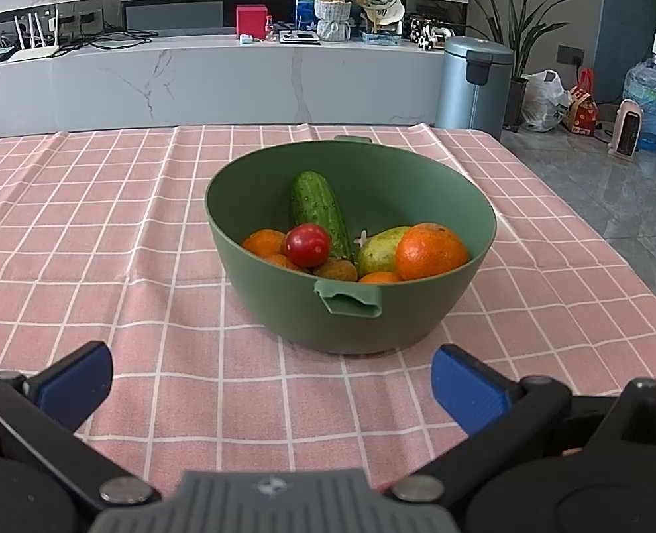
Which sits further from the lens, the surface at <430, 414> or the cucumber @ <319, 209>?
cucumber @ <319, 209>
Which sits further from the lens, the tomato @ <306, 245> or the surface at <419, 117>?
surface at <419, 117>
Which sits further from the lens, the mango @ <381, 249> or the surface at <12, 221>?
surface at <12, 221>
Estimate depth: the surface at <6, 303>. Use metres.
0.315
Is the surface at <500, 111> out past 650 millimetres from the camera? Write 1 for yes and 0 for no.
1
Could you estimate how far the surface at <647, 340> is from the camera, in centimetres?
33.1
